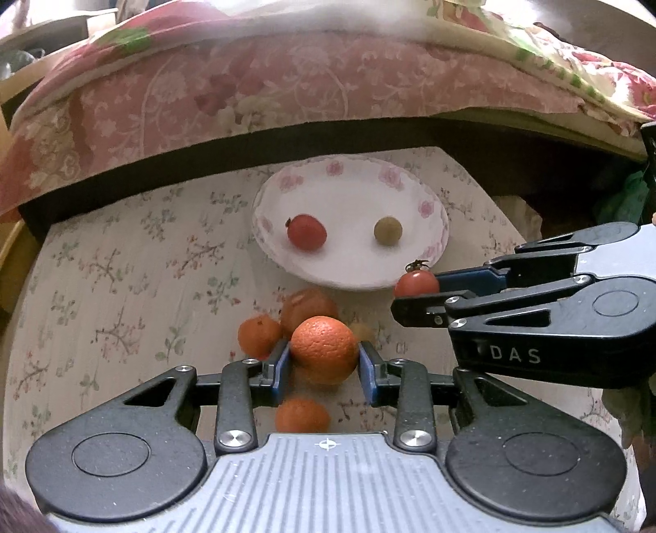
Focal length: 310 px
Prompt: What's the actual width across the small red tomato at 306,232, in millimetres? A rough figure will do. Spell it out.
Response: Thirty-five millimetres.

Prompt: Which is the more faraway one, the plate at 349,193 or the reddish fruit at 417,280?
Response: The plate.

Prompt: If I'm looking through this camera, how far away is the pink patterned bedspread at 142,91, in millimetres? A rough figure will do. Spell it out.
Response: Two hundred fifty-four millimetres.

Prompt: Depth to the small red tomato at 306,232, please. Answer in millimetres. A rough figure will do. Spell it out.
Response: Two hundred sixty-three millimetres.

